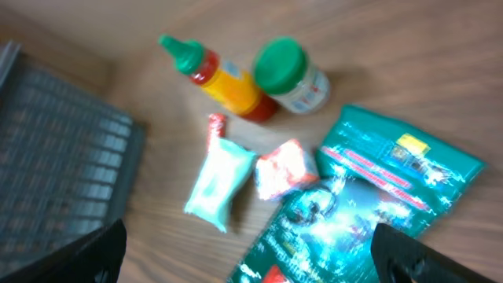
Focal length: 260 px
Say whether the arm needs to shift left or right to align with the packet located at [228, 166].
Easy: left.

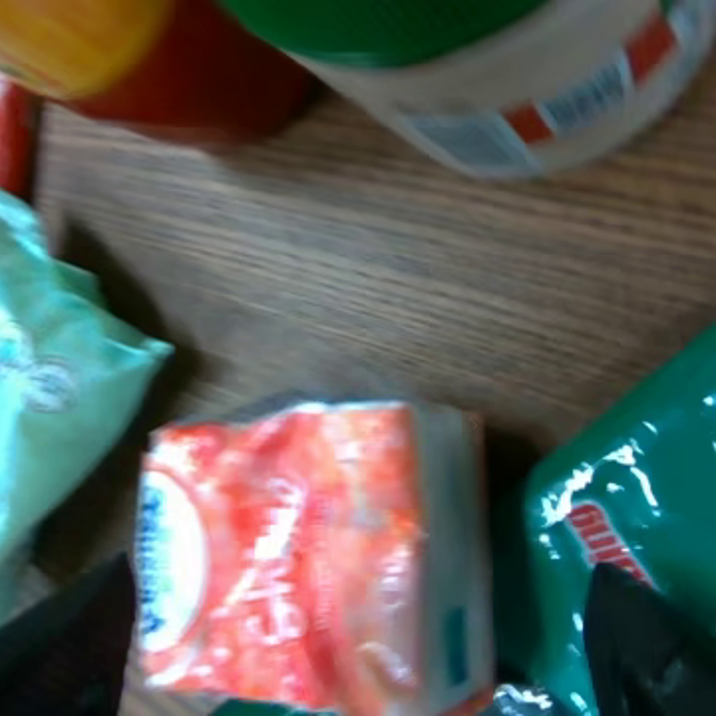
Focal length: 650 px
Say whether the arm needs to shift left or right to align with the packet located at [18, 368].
Easy: left.

